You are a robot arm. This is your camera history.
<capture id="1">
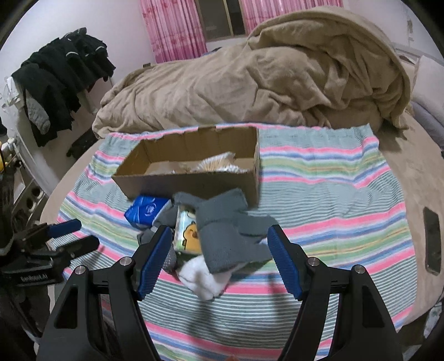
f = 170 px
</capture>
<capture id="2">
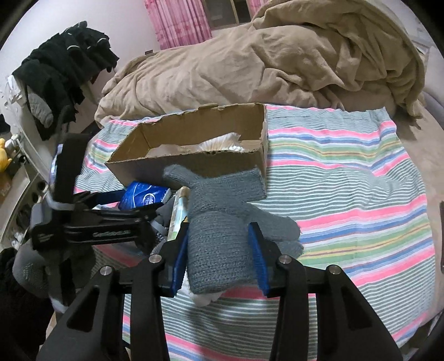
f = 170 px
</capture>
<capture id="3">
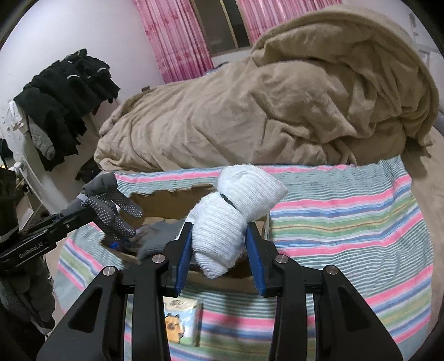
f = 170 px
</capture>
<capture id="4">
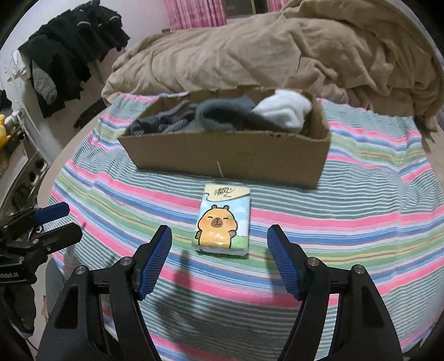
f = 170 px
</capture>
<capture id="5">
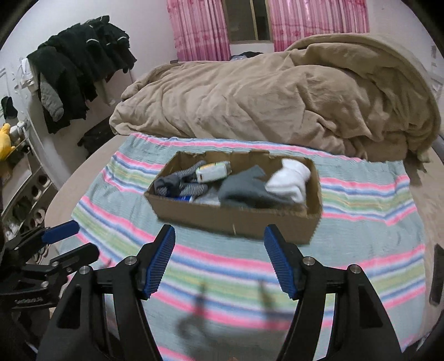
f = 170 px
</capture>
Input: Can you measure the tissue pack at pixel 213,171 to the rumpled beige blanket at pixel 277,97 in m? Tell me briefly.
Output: 0.244 m
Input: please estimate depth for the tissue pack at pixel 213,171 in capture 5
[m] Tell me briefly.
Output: 0.253 m.
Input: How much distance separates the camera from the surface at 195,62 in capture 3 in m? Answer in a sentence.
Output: Its depth is about 2.158 m.
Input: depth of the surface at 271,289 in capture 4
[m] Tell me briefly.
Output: Maybe 0.122 m.
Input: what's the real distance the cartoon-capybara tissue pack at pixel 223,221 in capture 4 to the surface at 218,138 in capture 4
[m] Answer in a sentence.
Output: They're about 0.073 m apart.
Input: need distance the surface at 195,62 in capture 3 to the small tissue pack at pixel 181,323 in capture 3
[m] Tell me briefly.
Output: approx 2.858 m
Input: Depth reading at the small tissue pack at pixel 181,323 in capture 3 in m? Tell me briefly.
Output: Depth: 0.141 m.
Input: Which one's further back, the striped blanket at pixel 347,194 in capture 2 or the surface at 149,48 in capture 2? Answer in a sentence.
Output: The farther one is the surface at 149,48 in capture 2.
